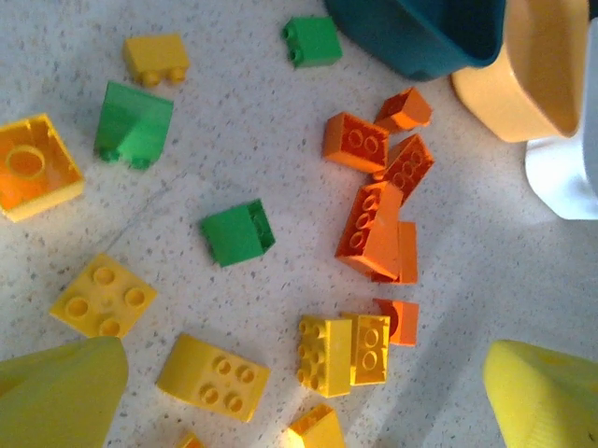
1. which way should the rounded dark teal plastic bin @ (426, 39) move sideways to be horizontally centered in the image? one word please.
left
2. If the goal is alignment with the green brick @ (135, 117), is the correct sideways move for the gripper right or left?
left
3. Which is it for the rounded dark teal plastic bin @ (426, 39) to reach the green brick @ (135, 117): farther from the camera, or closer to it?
closer
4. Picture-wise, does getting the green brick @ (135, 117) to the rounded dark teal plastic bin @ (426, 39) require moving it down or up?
up
